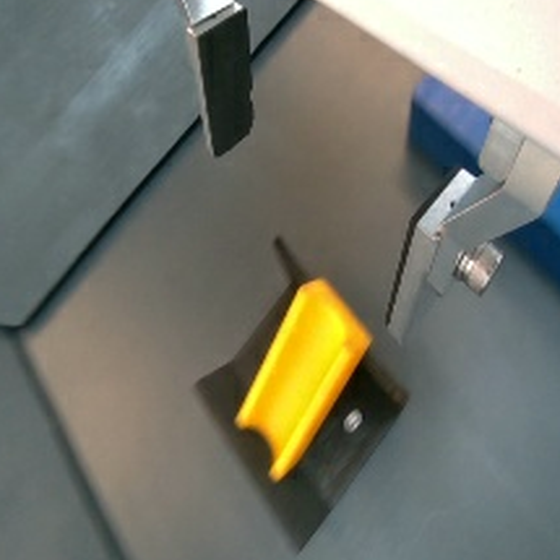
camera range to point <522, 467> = 11 inches.
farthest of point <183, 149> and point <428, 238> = Point <183, 149>.
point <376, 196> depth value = 14 inches.
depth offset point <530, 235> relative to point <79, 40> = -3 inches.
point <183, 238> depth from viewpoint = 15 inches.
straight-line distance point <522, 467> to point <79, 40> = 18 inches.
